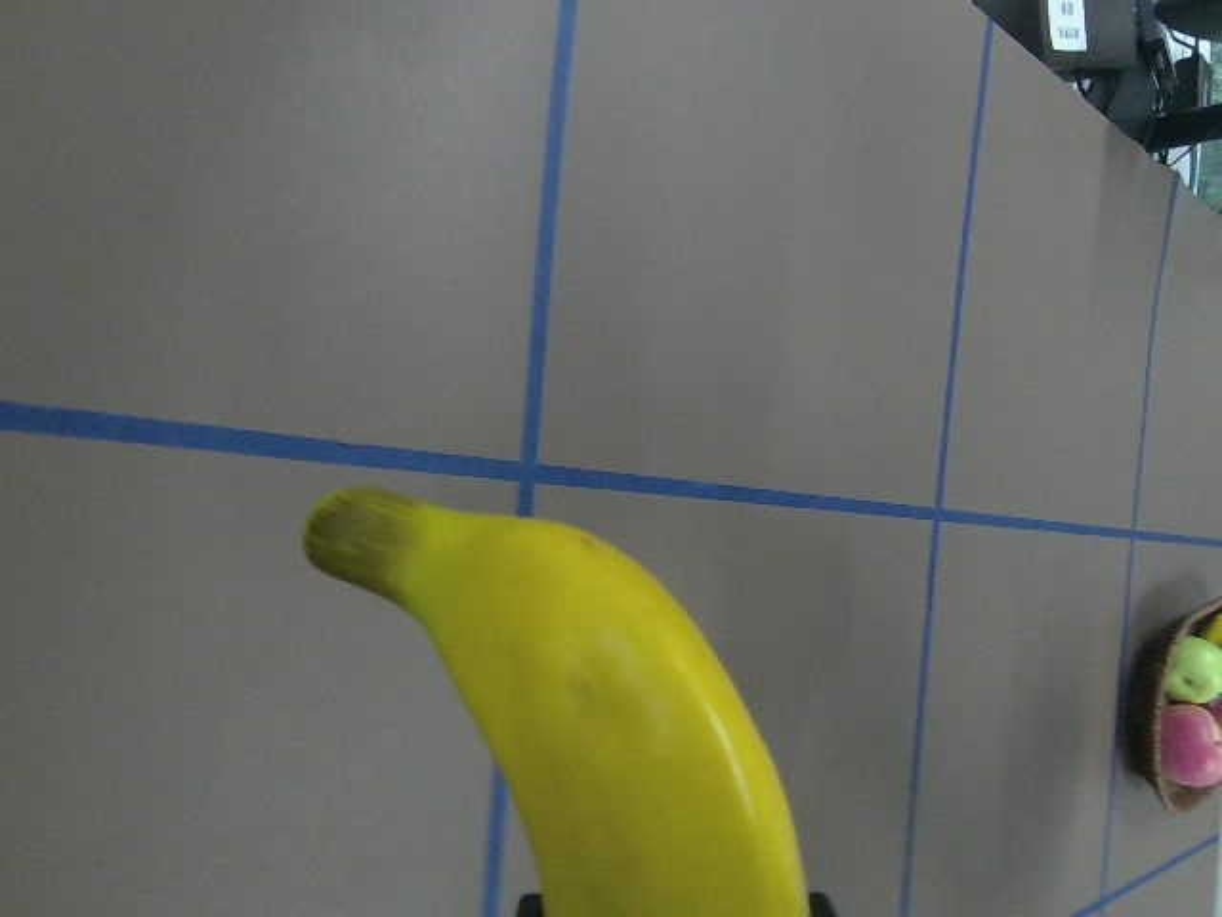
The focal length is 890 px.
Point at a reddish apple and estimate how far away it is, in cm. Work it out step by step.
Position in the image: (1190, 726)
Endpoints: (1191, 705), (1191, 786)
Size in pixels = 786 - 705 = 81 px
Real size ≈ 8.2 cm
Distance from the camera = focal length * real size / size in pixels = 890 * 8.2 / 81 = 90.1 cm
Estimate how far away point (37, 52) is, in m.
0.31
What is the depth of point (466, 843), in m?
0.44
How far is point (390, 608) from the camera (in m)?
0.41
